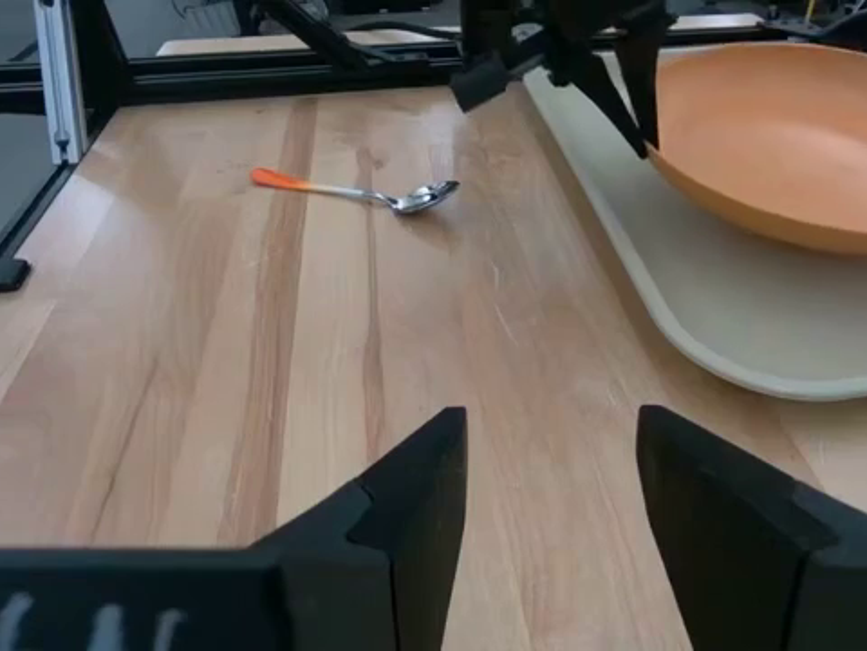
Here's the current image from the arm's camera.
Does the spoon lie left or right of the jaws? left
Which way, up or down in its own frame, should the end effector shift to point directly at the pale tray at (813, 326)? down
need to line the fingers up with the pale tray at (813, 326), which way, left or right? right
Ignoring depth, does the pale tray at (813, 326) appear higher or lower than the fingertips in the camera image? higher
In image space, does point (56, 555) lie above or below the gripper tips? below
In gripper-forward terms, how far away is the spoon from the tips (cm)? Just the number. 29.8
